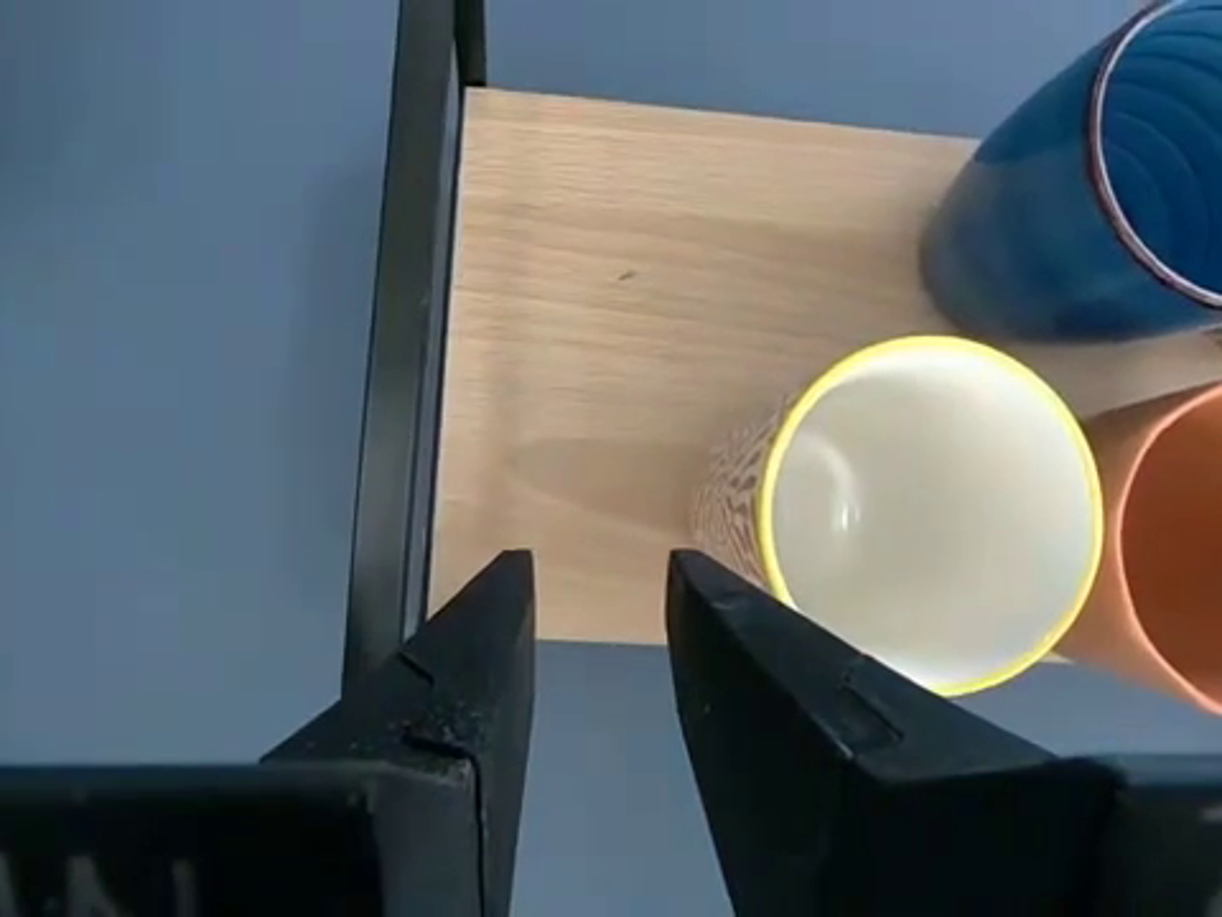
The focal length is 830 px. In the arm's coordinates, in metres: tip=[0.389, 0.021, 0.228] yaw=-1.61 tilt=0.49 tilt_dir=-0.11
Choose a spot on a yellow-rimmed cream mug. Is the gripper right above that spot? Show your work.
Yellow-rimmed cream mug: pixel (930, 518)
Going straight down, the gripper lands at: (545, 582)
Offset right in the image ≈ 0.111 m
Offset up in the image ≈ 0.020 m
Image right, in the arm's axes = (cos(yaw), sin(yaw)) = (cos(-1.61), sin(-1.61)) = (-0.039, -0.999)
Image up, in the arm's axes = (-sin(yaw), cos(yaw)) = (0.999, -0.039)
Move = offset right × image right + offset up × image up = 0.111 × (-0.039, -0.999) + 0.020 × (0.999, -0.039) = (0.016, -0.112) m
New position = tip + move = (0.389, 0.021) + (0.016, -0.112) = (0.405, -0.091) m
Distance to move = √(0.016² + (-0.112)²) = 0.113 m
Lined up (within 0.02 m)? 0.113 ≥ 0.02, so no
